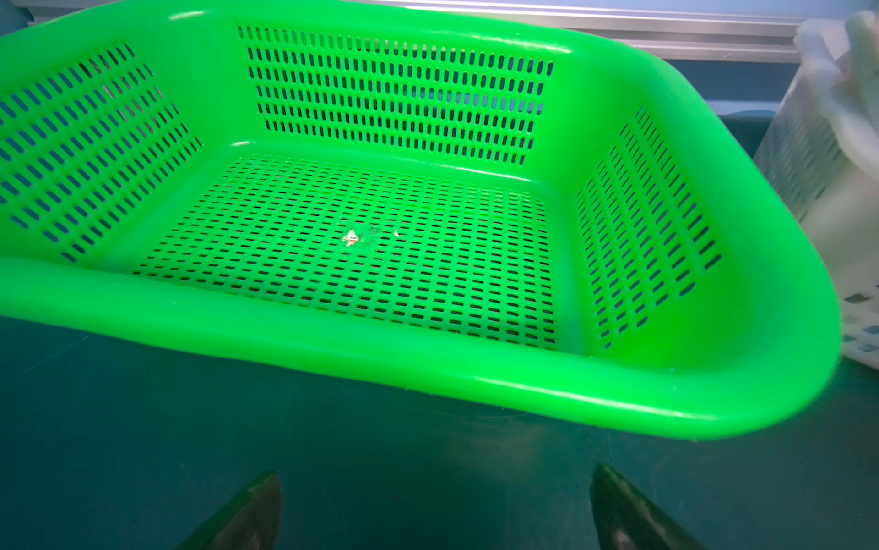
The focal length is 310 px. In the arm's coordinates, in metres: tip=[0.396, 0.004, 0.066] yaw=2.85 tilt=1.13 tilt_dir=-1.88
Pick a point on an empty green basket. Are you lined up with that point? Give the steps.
Empty green basket: pixel (427, 361)
Where the gripper would land if lowered straight down: (427, 493)
Gap right in the image ≈ -0.002 m
Gap up in the image ≈ 0.021 m
Image right, in the arm's axes = (cos(yaw), sin(yaw)) = (cos(2.85), sin(2.85)) = (-0.958, 0.287)
Image up, in the arm's axes = (-sin(yaw), cos(yaw)) = (-0.287, -0.958)
Move = gap right · image right + gap up · image up = -0.002 · (-0.958, 0.287) + 0.021 · (-0.287, -0.958) = (-0.004, -0.021) m
Goal = tip + move = (0.396, 0.004) + (-0.004, -0.021) = (0.392, -0.017) m
Length of the move = √((-0.004)² + (-0.021)²) = 0.021 m
Lined up (within 0.02 m)? 0.021 ≥ 0.02, so no
